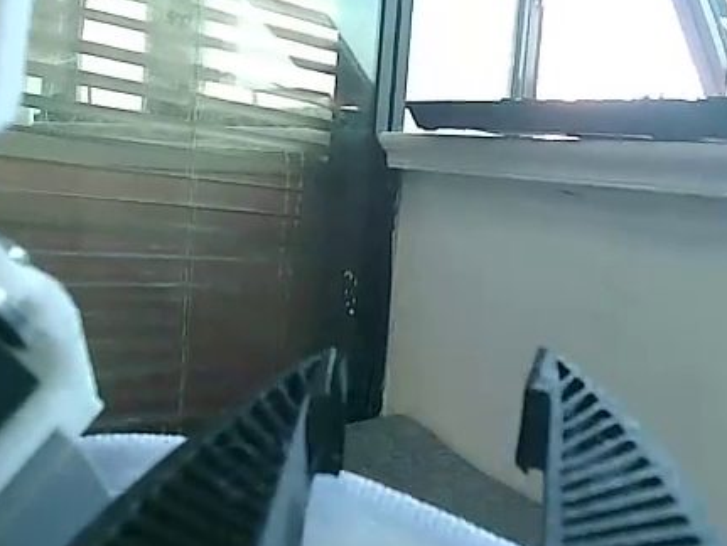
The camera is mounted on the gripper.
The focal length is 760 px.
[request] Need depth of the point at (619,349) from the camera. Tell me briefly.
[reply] The estimated depth of the point at (619,349) from the camera is 51.4cm.
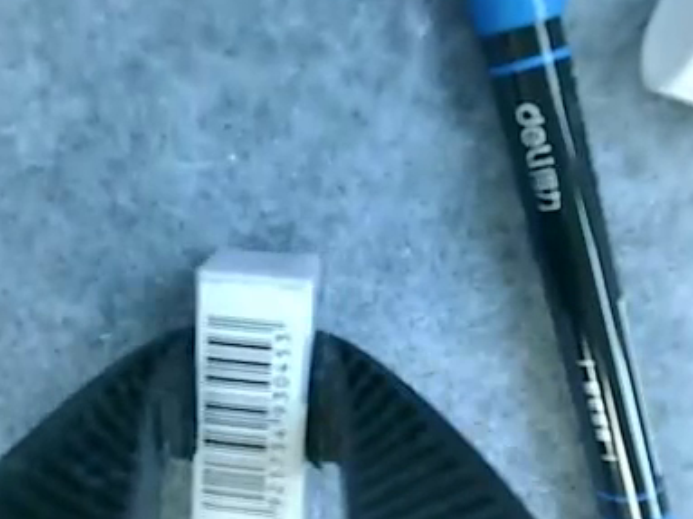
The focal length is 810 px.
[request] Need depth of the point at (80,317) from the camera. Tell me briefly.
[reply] The estimated depth of the point at (80,317) from the camera is 12.2cm.
